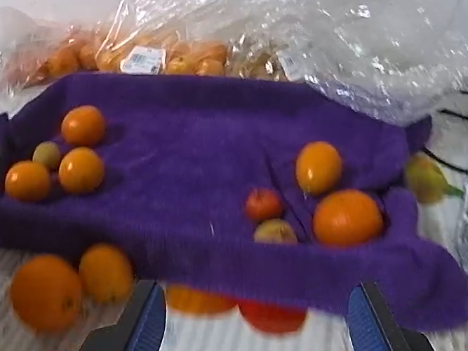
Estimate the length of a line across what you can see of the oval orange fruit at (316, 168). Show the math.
Real span ≈ 3.3 cm
Edges: (295, 168), (342, 168)
Span in pixels = 342 − 295 = 47 px
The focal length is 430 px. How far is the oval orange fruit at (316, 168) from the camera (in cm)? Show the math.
Distance from the camera = focal length × real span / span in pixels = 430 × 3.3 / 47 = 30.2 cm
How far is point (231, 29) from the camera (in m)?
0.47
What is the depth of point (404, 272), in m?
0.21
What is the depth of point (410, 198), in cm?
25.2
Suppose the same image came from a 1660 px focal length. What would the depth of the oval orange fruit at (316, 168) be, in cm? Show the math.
Distance from the camera = focal length × real span / span in pixels = 1660 × 3.3 / 47 = 116.6 cm
